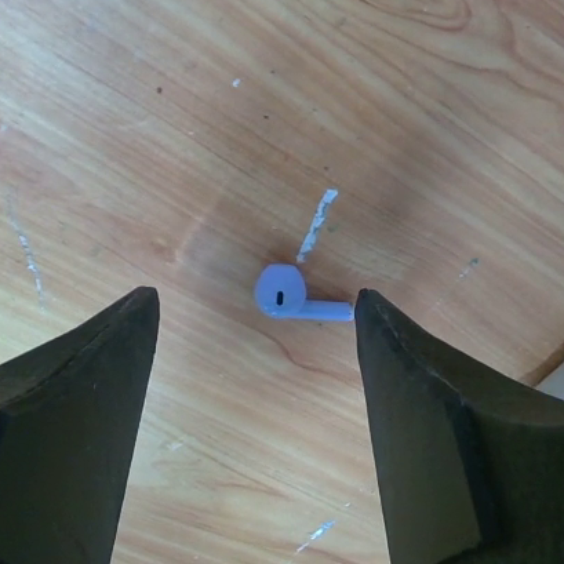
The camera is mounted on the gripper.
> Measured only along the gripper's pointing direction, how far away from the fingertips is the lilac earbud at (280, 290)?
1.3 cm
